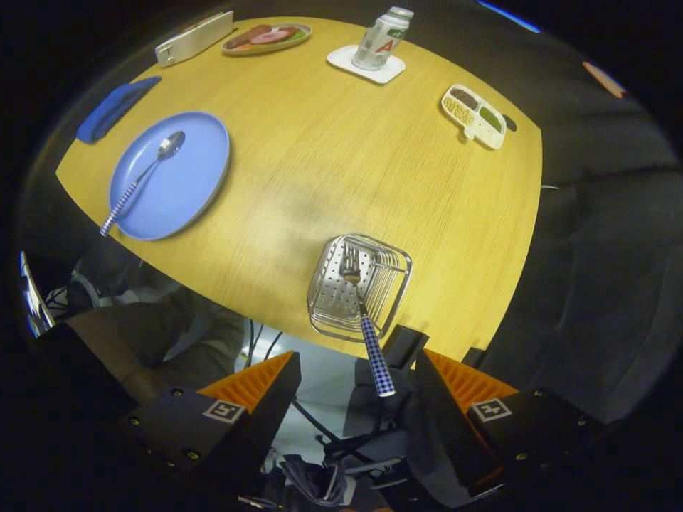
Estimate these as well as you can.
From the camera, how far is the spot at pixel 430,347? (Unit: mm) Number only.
328
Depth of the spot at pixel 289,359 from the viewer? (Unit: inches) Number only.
5.1
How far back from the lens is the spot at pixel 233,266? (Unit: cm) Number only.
27.4
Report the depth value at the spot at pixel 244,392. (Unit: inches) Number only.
3.4
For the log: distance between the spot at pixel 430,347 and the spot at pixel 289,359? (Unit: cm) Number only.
28.0
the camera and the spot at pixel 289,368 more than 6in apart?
No.
